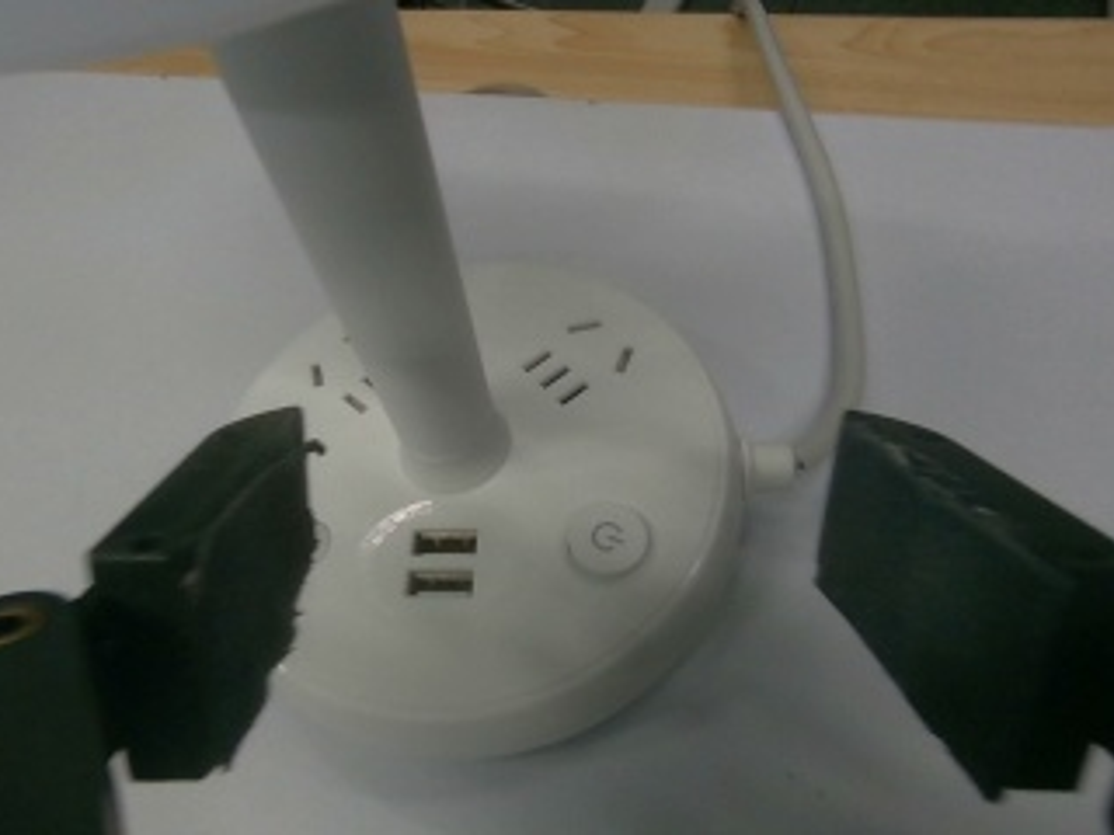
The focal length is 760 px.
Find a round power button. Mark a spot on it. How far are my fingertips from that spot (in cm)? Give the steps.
Where the fingertips would meet: pixel (549, 461), depth ≈ 11.2 cm
Round power button: pixel (607, 537), depth ≈ 14.7 cm
Ahead = object depth - fingertip depth = 14.7 - 11.2 = 3.5 cm
Right of the fingertips ≈ 1.4 cm
Down from the fingertips ≈ 1.7 cm
Distance = √(ahead² + right² + down²) = √(3.5² + 1.4² + 1.7²) = 4.1 cm
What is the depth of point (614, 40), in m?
0.34
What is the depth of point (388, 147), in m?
0.10
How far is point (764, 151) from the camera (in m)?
0.25
